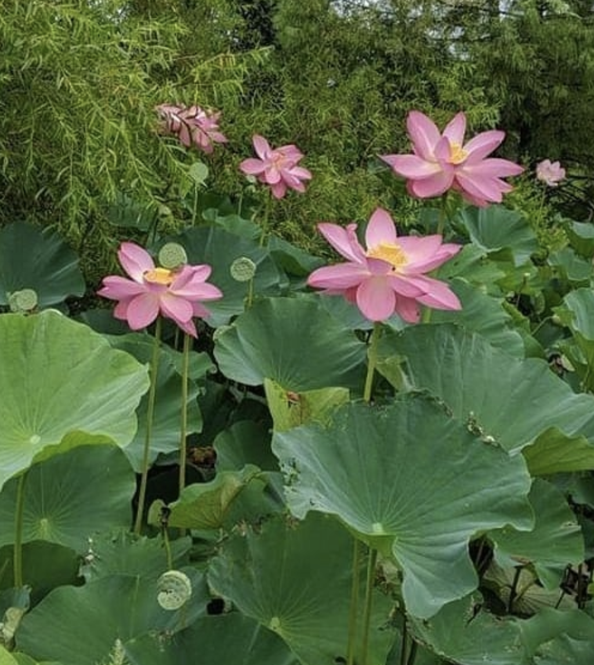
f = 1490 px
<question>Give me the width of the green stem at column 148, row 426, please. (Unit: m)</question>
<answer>From the image, the width of the green stem at column 148, row 426 is estimated at 0.01 metres.</answer>
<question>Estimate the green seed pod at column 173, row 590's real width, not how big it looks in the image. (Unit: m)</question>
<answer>The width of the green seed pod at column 173, row 590 is 0.06 metres.</answer>
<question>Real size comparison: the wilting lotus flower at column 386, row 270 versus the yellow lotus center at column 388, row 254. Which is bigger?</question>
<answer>Out of the wilting lotus flower at column 386, row 270 and the yellow lotus center at column 388, row 254, the one that is bigger in person is the wilting lotus flower.</answer>
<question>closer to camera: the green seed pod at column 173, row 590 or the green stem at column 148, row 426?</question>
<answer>Of the two, the green seed pod at column 173, row 590 and the green stem at column 148, row 426, the one nearest the camera is the green seed pod.</answer>
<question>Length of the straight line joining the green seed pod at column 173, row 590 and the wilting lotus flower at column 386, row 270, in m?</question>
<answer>Measured point to point, the green seed pod at column 173, row 590 and the wilting lotus flower at column 386, row 270 are 0.65 metres apart.</answer>
